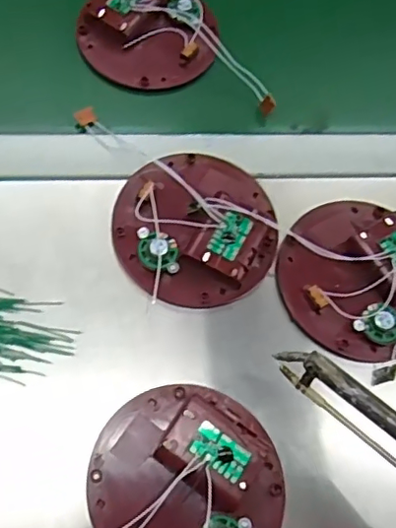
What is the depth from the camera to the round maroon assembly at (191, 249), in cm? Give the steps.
Opposite edges: (110, 230), (278, 231)
Actual size across the line of sight ≈ 12.4 cm
Apparent size = √((278 − 110)² + (231 − 230)²) = 168 px
Focal length ≈ 570 px
Depth = focal length × actual size / apparent size = 570 × 12.4 / 168 = 42.1 cm
